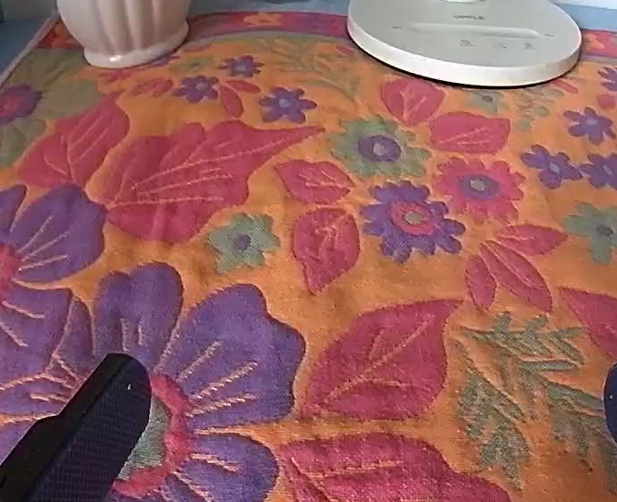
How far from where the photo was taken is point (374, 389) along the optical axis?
0.530 feet

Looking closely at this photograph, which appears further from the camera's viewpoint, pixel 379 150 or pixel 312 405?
pixel 379 150

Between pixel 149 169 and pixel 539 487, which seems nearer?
pixel 539 487

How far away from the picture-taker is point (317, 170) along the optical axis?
9.32 inches

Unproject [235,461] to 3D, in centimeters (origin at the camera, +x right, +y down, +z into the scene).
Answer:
(-2.2, 5.9, 14.6)

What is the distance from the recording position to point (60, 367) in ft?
0.537

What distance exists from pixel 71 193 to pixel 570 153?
234 millimetres

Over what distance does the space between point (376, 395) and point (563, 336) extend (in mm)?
67

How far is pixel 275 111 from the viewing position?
0.891 ft

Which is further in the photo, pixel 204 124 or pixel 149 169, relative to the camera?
pixel 204 124

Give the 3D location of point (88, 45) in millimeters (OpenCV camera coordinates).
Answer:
(-146, -128, 317)

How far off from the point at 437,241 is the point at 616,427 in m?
0.115

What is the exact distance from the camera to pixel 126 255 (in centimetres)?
20.1

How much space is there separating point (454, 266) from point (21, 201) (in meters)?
0.188

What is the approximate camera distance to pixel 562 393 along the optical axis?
15.4 cm

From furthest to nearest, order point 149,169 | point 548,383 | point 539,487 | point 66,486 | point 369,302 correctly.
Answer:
point 149,169, point 369,302, point 548,383, point 539,487, point 66,486

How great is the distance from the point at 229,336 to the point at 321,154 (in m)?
0.104

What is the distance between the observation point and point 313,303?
18.5cm

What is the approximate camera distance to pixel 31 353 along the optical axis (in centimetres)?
16.8

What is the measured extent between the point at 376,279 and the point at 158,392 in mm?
84

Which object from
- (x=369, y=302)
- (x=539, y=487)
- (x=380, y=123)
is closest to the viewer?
(x=539, y=487)

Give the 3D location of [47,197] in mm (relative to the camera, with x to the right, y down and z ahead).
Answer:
(-118, -22, 227)

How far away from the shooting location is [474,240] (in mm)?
203
